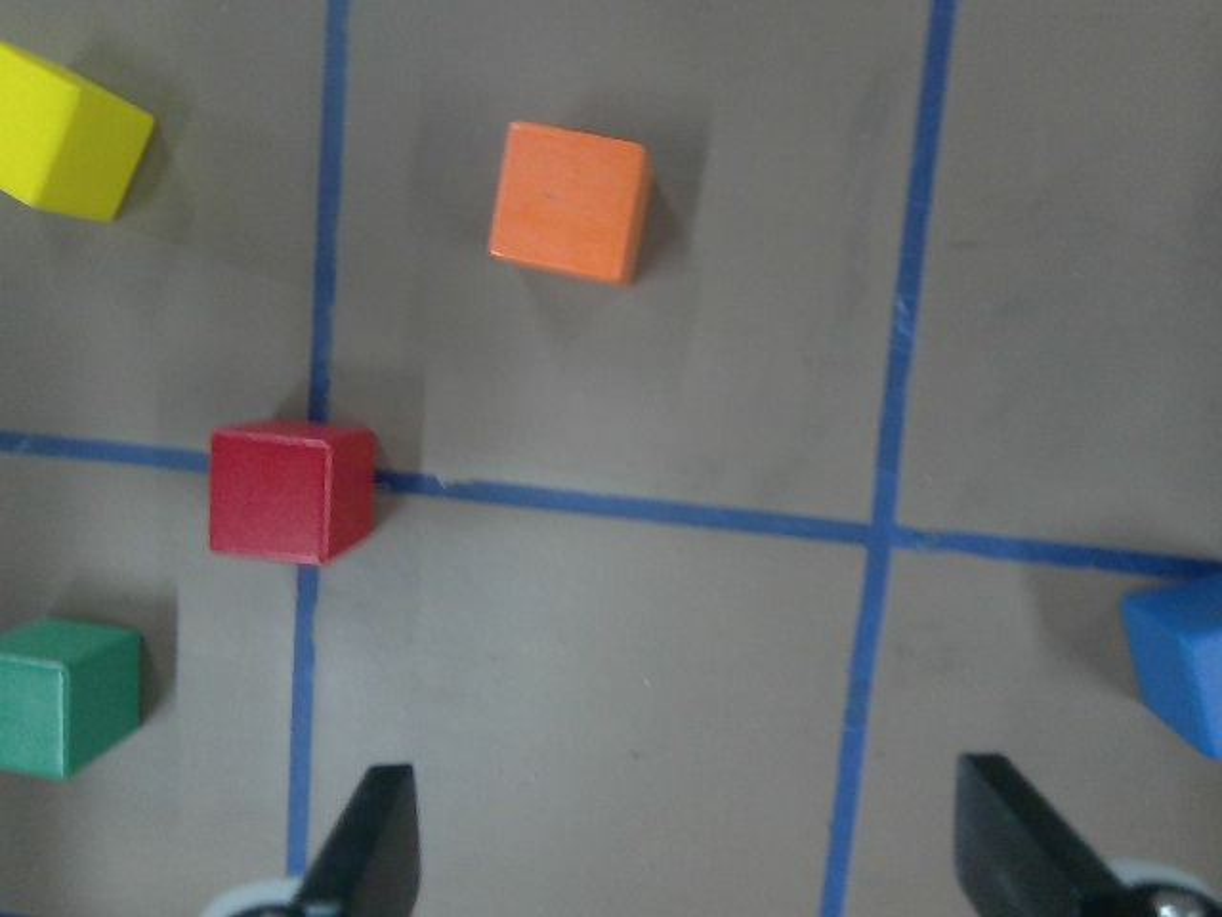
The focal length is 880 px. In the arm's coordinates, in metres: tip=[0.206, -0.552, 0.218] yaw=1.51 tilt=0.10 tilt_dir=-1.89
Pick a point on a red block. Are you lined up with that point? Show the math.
Red block: pixel (291, 482)
Going straight down, the gripper lands at: (697, 559)
Offset right in the picture ≈ -0.156 m
Offset up in the picture ≈ 0.039 m
Picture right, in the arm's axes = (cos(yaw), sin(yaw)) = (cos(1.51), sin(1.51)) = (0.061, 0.998)
Picture up, in the arm's axes = (-sin(yaw), cos(yaw)) = (-0.998, 0.061)
Move = offset right × picture right + offset up × picture up = -0.156 × (0.061, 0.998) + 0.039 × (-0.998, 0.061) = (-0.048, -0.153) m
Goal = tip + move = (0.206, -0.552) + (-0.048, -0.153) = (0.158, -0.705) m
Length of the move = √((-0.048)² + (-0.153)²) = 0.160 m
Lined up (within 0.02 m)? 0.160 ≥ 0.02, so no
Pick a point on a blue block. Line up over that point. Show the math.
Blue block: pixel (1173, 625)
Going straight down, the gripper lands at: (697, 559)
Offset right in the picture ≈ 0.176 m
Offset up in the picture ≈ -0.018 m
Picture right, in the arm's axes = (cos(yaw), sin(yaw)) = (cos(1.51), sin(1.51)) = (0.061, 0.998)
Picture up, in the arm's axes = (-sin(yaw), cos(yaw)) = (-0.998, 0.061)
Move = offset right × picture right + offset up × picture up = 0.176 × (0.061, 0.998) + (-0.018) × (-0.998, 0.061) = (0.029, 0.175) m
Goal = tip + move = (0.206, -0.552) + (0.029, 0.175) = (0.235, -0.377) m
Length of the move = √(0.029² + 0.175²) = 0.177 m
Lined up to begin with (within 0.02 m)? 0.177 ≥ 0.02, so no
